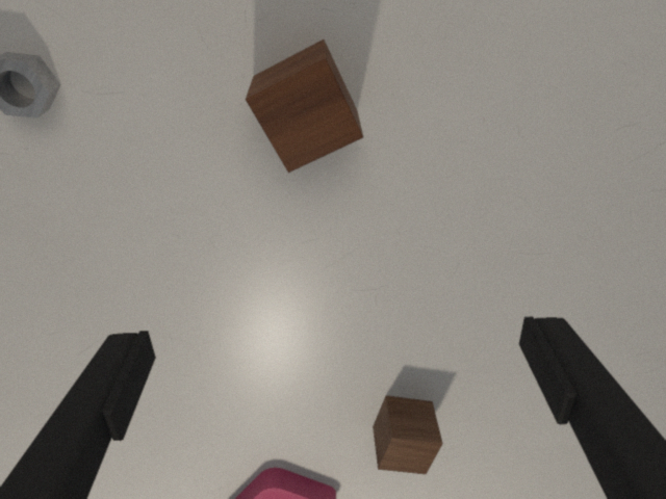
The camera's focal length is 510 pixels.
Of the pair the block at x=304, y=107 and the cube at x=406, y=435, the one farther out is the cube.
A string stretched from the nut at x=39, y=79 to the cube at x=406, y=435 would measure 30 cm.
distance from the block at x=304, y=107 to point x=578, y=117 is roughly 15 cm
The image puts the nut at x=39, y=79 at a depth of 23 cm.
From the lens, point x=172, y=312 is about 33 cm away.
